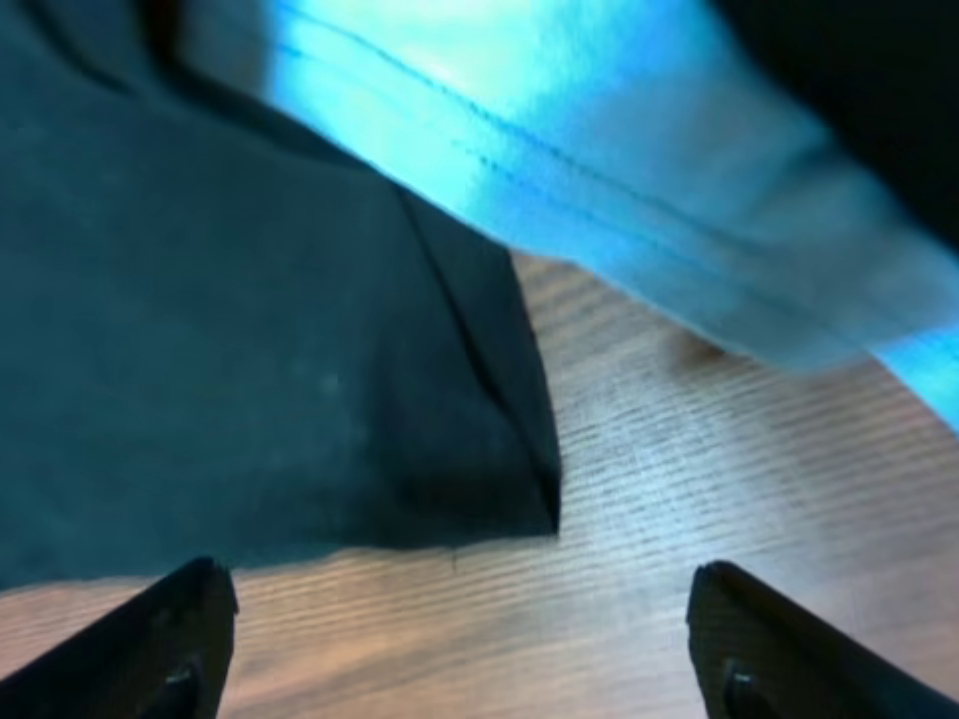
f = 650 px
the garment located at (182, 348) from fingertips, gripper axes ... Left by 6.3 cm; up by 1.2 cm; forward by 6.1 cm.
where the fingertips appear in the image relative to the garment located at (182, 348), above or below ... Below.
